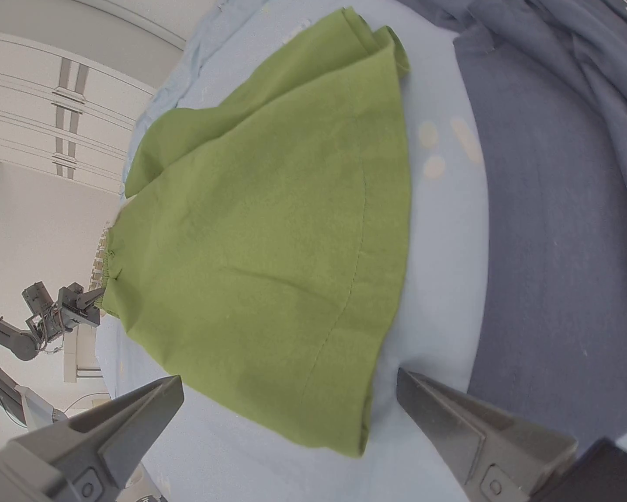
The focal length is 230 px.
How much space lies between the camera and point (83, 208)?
1639 mm

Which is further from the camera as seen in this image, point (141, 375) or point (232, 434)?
point (141, 375)

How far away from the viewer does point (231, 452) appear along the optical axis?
4.62 inches

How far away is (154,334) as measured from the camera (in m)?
0.17

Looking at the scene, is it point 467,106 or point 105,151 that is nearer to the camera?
point 467,106

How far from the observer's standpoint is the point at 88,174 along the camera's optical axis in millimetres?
1443

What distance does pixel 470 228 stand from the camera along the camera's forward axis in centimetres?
8.0

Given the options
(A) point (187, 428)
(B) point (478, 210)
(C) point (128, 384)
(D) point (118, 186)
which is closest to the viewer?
(B) point (478, 210)

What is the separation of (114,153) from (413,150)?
2158mm

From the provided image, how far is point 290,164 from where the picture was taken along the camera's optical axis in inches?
4.66

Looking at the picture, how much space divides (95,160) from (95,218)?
0.82 metres

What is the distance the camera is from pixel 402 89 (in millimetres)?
111

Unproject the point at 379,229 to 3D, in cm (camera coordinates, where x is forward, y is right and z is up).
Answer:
(9.8, 2.9, 0.9)

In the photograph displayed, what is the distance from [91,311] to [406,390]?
20.89 inches

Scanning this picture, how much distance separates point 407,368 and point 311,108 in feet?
0.40

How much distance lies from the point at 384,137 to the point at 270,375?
12.7 centimetres

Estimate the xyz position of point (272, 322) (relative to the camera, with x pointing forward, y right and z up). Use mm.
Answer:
(117, -22, -38)

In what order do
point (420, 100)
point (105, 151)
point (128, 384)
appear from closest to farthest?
1. point (420, 100)
2. point (128, 384)
3. point (105, 151)

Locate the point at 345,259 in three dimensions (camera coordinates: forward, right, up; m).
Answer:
(0.104, 0.015, -0.004)

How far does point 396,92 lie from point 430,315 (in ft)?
0.31

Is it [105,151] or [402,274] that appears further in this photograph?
[105,151]

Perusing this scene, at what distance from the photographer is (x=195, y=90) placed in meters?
0.44

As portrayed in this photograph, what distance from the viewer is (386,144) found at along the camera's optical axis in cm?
9.6
